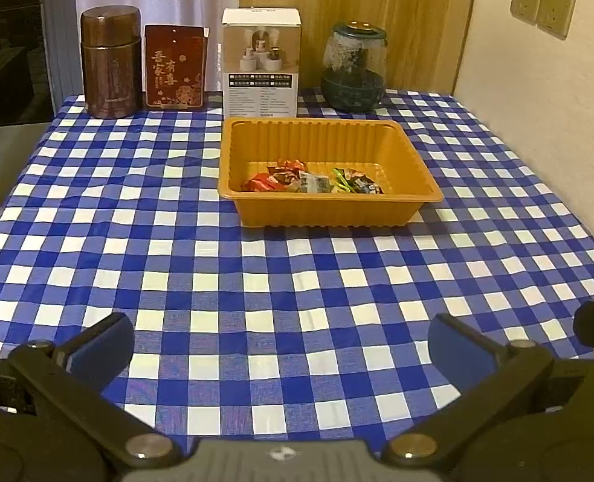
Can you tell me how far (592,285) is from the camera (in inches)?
20.60

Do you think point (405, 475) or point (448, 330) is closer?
point (405, 475)

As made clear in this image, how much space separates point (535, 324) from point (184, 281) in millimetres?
407

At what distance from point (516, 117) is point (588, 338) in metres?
0.751

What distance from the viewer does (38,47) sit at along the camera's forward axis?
811 millimetres

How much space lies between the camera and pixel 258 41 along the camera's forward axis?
2.319 ft

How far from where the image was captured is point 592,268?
1.805 feet

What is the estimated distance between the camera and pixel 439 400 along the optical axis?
0.391m

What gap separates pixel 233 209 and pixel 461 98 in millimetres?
671

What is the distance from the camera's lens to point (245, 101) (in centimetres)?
78.0

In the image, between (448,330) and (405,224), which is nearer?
(448,330)

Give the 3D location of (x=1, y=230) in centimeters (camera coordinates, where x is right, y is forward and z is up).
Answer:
(-38.8, 50.2, 0.8)

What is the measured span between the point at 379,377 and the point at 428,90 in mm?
787

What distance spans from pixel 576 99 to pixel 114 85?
0.803 m

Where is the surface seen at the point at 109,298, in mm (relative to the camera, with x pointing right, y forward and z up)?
(-198, 448, -64)

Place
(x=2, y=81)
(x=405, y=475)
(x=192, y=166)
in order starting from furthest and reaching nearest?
(x=2, y=81) > (x=192, y=166) > (x=405, y=475)

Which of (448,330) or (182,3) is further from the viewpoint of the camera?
(182,3)

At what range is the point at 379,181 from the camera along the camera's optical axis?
2.223 feet

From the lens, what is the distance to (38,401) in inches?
2.87

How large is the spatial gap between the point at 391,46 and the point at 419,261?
0.571 metres

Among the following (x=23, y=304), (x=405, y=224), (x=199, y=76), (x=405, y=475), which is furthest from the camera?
(x=199, y=76)

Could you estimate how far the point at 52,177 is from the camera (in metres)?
0.604

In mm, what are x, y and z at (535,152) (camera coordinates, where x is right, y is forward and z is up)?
(445, 746, 158)
